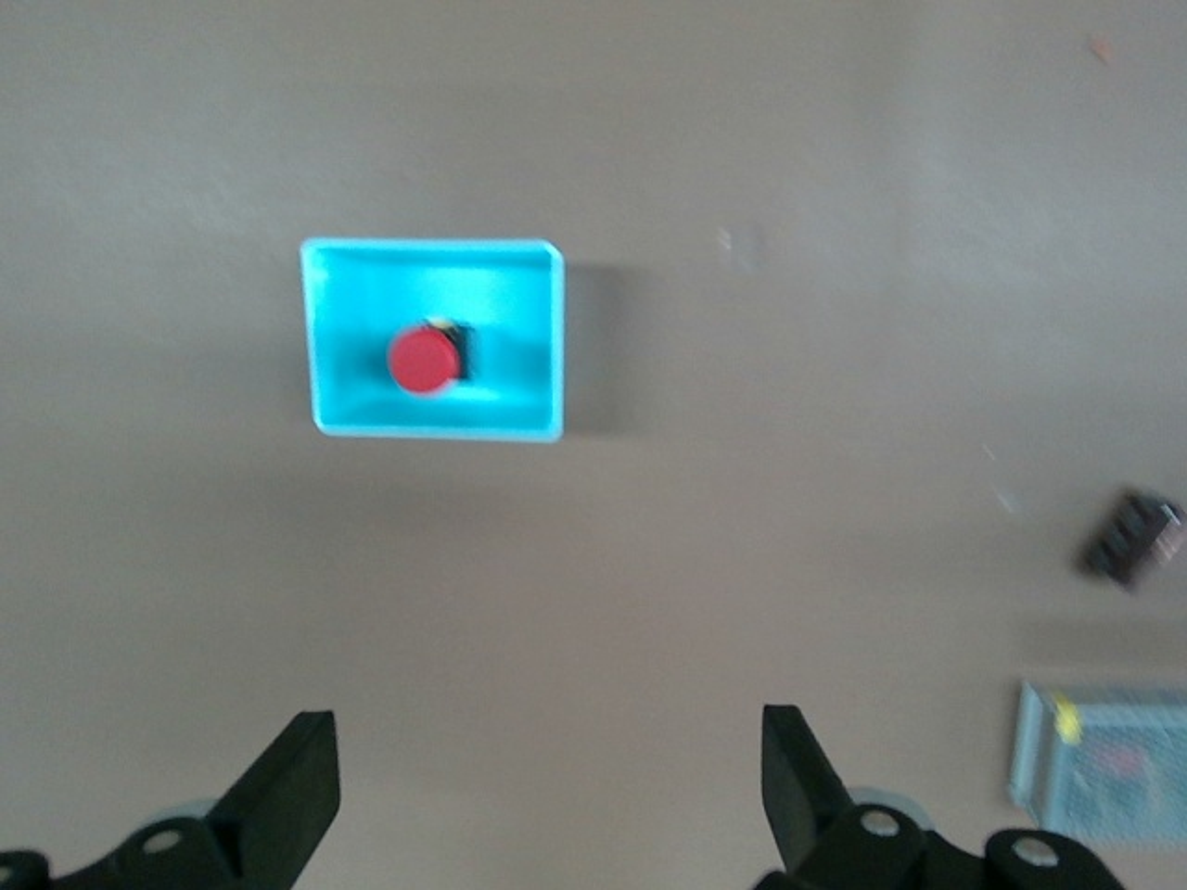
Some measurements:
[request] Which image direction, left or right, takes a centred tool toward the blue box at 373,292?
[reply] left
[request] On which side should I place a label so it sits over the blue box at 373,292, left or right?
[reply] left
